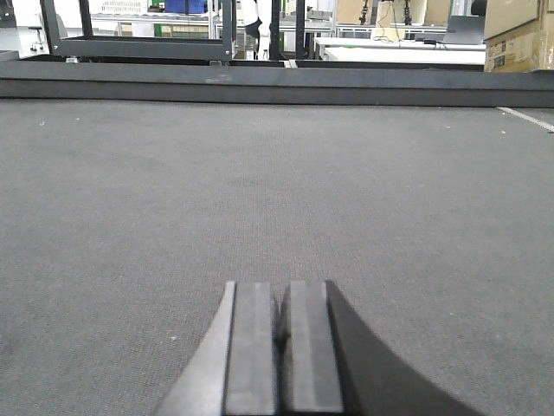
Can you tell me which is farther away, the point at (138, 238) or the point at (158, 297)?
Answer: The point at (138, 238).
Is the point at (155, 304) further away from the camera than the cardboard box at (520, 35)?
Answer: No.
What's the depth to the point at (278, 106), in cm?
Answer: 95.5 cm.
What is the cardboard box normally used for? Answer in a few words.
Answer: Storing or shipping things
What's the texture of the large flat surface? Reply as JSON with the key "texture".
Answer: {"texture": "fine speckled grain"}
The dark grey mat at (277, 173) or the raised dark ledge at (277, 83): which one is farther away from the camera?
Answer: The raised dark ledge.
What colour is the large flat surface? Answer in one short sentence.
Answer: The surface is grey.
